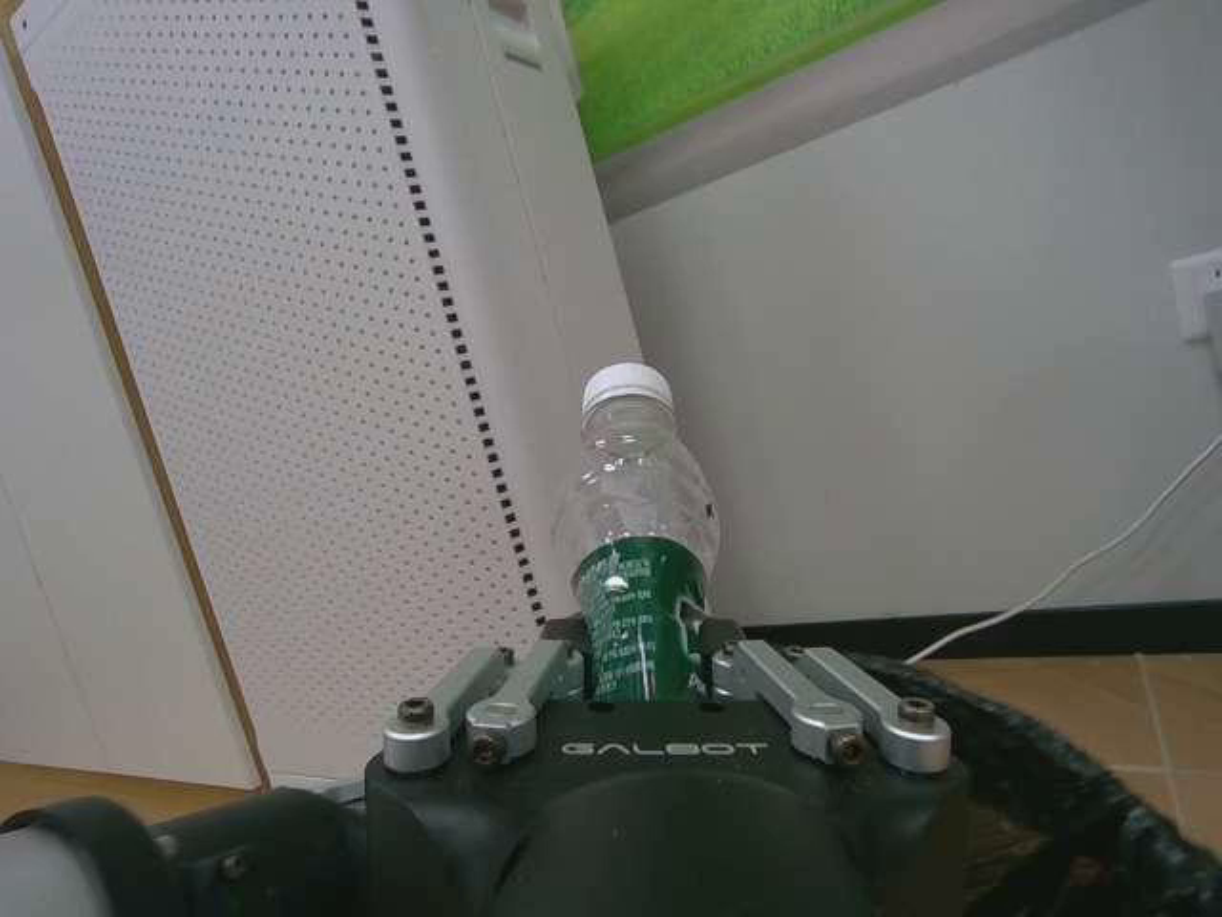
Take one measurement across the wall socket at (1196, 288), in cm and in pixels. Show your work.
Real size ≈ 8.3 cm
Edges: (1196, 256), (1196, 339)
Apparent size = 339 - 256 = 83 px
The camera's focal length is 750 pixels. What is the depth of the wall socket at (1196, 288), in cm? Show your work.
Distance = focal length × real size / apparent size = 750 × 8.3 / 83 = 75.0 cm
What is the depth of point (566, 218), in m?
0.771
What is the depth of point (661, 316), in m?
1.065
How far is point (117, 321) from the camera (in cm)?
88.5
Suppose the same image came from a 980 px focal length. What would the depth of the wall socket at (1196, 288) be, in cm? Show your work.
Distance = focal length × real size / apparent size = 980 × 8.3 / 83 = 98.0 cm
